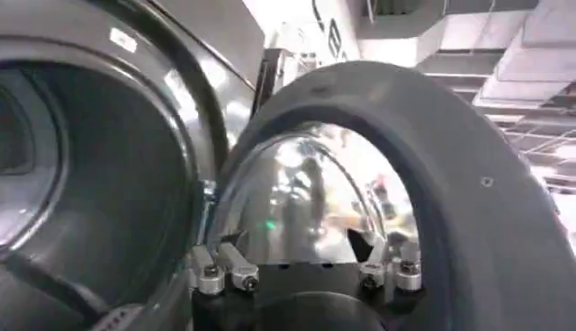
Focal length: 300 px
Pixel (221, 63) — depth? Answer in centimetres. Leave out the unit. 54.6
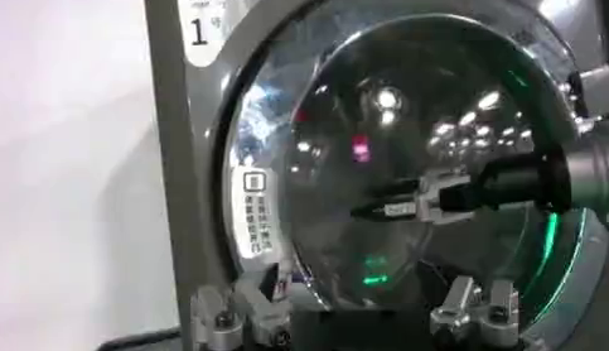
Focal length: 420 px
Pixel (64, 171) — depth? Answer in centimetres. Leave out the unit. 118.5
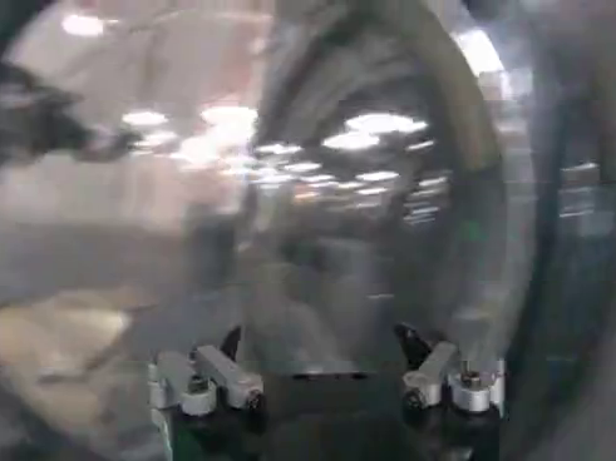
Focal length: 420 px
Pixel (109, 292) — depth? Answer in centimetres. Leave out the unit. 24.0
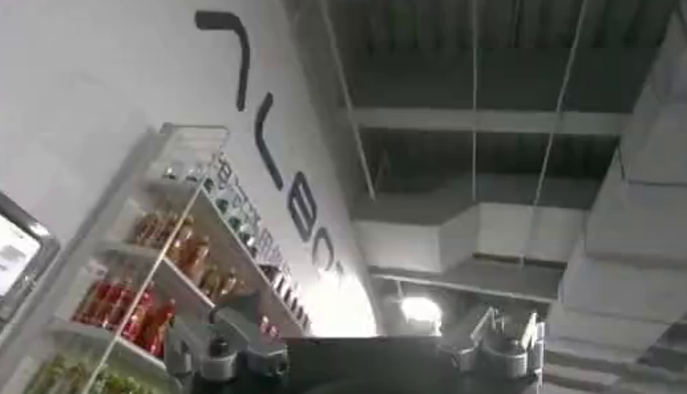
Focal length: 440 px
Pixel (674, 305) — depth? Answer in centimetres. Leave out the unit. 465.1
